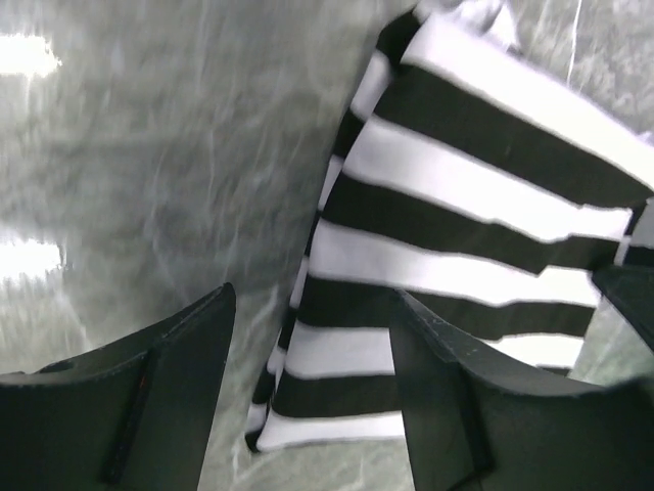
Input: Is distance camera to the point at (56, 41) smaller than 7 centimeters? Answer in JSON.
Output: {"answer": false}
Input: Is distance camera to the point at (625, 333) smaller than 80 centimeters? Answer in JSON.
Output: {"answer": true}
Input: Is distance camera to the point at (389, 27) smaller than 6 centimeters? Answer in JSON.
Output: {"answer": false}
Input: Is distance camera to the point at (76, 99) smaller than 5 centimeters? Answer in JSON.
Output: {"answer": false}
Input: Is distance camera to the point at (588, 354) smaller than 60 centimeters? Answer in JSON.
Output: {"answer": true}
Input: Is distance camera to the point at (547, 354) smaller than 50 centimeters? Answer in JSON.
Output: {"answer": true}
